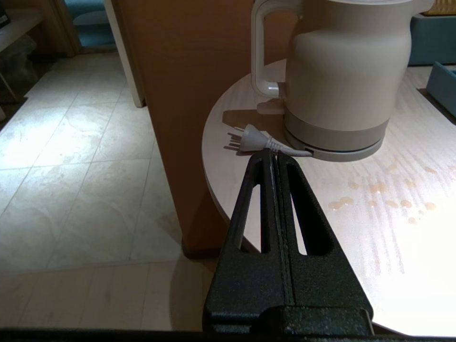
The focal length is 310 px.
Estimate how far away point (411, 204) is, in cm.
36.7
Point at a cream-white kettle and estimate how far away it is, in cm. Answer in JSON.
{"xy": [351, 39], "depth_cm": 32.8}
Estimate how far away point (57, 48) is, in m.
2.596
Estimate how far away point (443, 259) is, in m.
0.313
